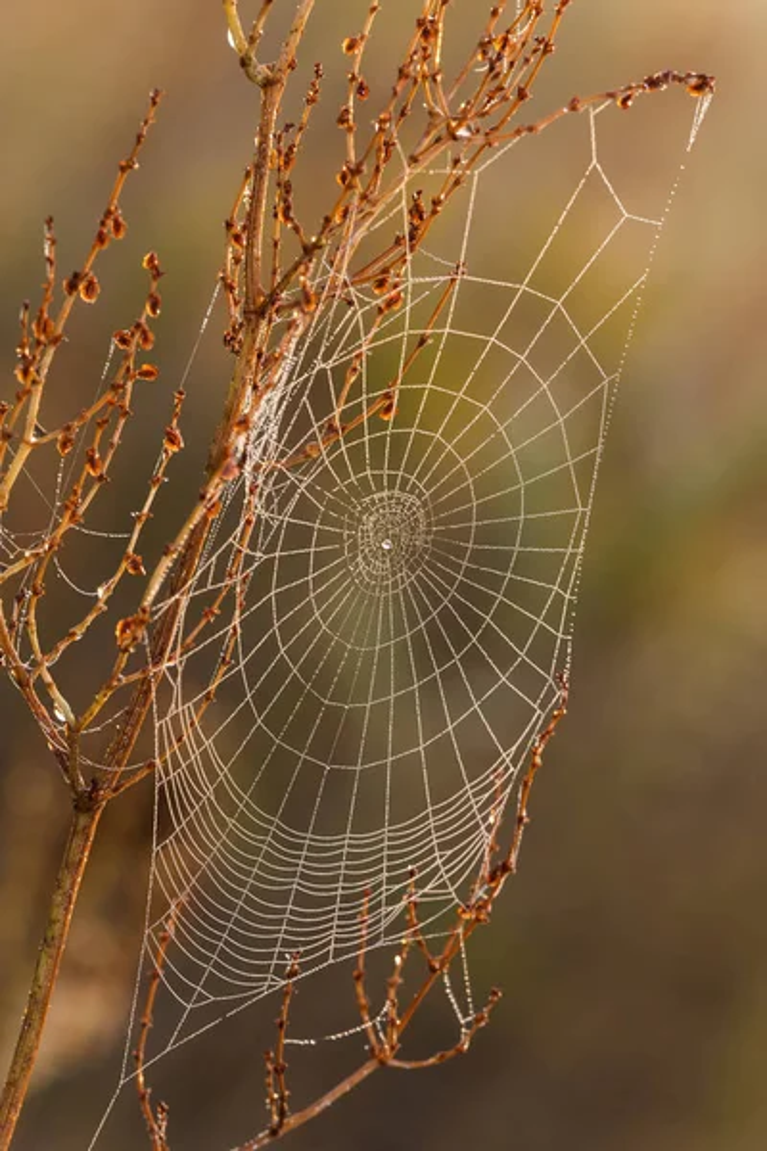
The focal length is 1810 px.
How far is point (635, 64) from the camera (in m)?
0.427
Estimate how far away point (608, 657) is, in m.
0.435
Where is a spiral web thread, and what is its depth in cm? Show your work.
Location: (392, 601)
Edges: (123, 1077), (599, 110)
Span in pixels = √((599 − 123)² + (1077 − 110)²) = 1078 px
Actual span ≈ 26.0 cm
Depth = focal length × actual span / span in pixels = 1810 × 26.0 / 1078 = 43.7 cm
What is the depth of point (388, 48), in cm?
43.0
